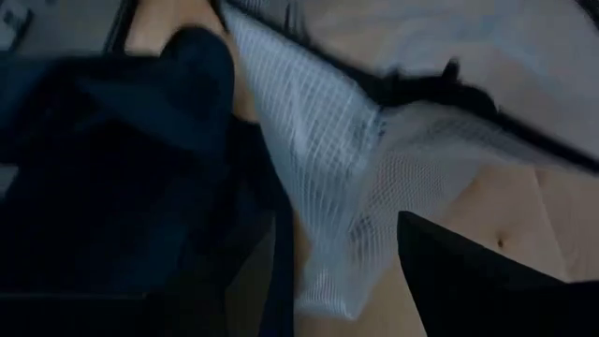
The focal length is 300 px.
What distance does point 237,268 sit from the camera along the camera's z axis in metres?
0.064

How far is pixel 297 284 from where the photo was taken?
27.7cm

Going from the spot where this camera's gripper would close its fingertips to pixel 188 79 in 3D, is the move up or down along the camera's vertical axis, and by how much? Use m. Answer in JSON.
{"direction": "up", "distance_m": 0.111}

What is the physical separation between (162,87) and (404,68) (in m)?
0.261

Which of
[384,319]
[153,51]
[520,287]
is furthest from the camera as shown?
[153,51]

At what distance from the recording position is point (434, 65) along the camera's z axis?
1.108 feet

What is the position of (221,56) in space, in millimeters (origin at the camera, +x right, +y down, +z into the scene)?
(-91, -129, 342)

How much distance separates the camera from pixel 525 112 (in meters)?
0.289

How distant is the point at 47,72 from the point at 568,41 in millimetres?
495

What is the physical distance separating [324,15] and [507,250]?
35.3 centimetres

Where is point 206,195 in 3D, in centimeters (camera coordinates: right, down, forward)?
(-9.8, 2.5, 31.1)

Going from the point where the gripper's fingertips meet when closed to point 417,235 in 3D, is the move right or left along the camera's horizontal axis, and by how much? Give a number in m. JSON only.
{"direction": "right", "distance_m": 0.023}

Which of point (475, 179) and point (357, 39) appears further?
point (357, 39)

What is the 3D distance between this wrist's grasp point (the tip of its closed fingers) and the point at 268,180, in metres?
0.205

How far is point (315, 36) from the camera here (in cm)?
40.3

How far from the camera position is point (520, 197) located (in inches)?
10.27

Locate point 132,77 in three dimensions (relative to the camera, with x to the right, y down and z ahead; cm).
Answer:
(-15.8, -8.8, 28.2)

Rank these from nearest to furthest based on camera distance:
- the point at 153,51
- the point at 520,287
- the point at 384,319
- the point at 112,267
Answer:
the point at 520,287 → the point at 384,319 → the point at 112,267 → the point at 153,51

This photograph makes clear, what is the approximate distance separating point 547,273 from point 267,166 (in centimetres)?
26.2

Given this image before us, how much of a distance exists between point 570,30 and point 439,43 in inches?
4.89

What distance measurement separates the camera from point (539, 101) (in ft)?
0.950

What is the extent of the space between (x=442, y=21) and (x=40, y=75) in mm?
418

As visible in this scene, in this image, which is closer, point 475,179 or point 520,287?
point 520,287

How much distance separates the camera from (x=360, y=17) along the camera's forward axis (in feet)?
1.296

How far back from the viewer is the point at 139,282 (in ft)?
0.997

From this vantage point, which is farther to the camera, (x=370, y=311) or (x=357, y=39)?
(x=357, y=39)

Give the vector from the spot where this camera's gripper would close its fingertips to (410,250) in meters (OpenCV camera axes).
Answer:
(0.023, 0.005, -0.018)
